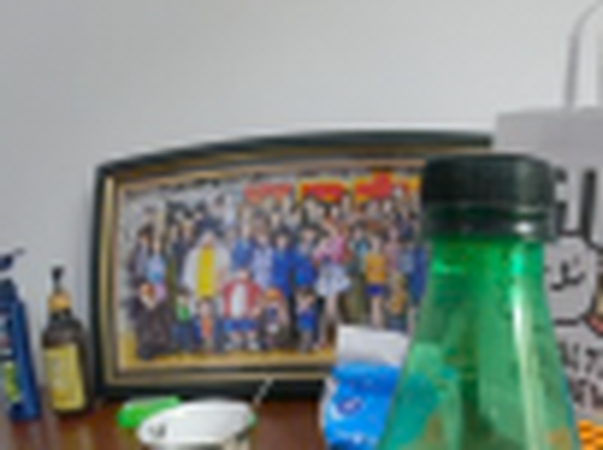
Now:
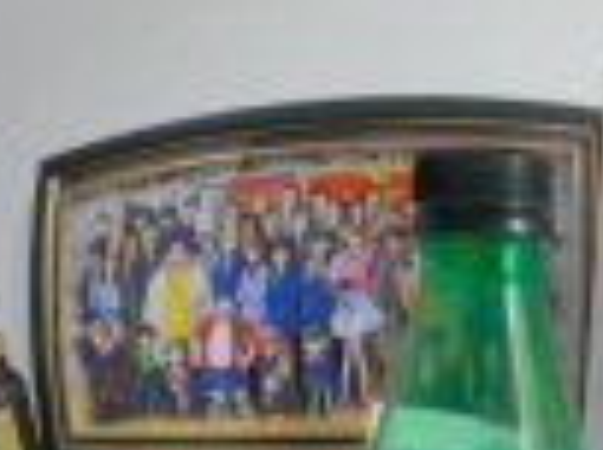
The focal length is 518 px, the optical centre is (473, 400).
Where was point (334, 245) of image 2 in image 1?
[319, 233]
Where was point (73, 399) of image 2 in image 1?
[121, 343]
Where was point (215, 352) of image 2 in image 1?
[234, 306]
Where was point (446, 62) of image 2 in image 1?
[399, 101]
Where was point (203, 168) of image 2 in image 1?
[226, 177]
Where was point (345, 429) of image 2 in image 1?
[323, 360]
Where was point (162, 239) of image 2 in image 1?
[196, 227]
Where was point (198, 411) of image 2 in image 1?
[219, 348]
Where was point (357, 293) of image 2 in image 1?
[334, 265]
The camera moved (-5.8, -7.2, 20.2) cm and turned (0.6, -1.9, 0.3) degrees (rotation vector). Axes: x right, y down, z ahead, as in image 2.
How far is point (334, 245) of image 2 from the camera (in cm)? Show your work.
Same point in image 1: (319, 233)
Lens distortion: too large to triangulate
Estimated depth ≈ 44.1 cm
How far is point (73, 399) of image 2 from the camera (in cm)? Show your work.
Same point in image 1: (121, 343)
Lens distortion: too large to triangulate
Estimated depth ≈ 43.1 cm
